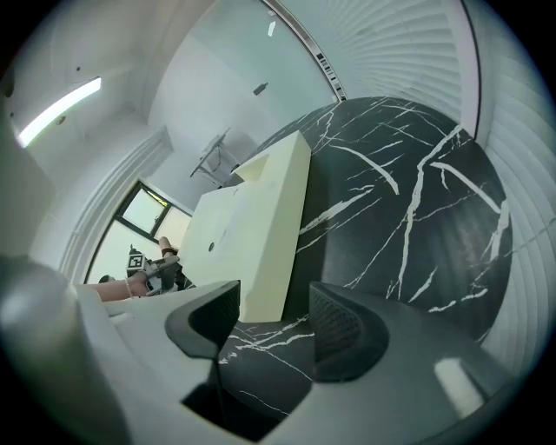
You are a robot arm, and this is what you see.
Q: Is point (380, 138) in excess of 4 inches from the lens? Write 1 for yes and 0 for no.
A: 1
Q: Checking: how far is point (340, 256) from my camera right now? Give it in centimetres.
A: 13.6
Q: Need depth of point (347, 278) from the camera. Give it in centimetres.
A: 11.8
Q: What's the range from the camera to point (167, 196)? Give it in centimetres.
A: 238.6
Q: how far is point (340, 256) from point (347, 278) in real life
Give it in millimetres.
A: 26
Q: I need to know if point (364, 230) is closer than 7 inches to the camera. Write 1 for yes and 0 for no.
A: 1
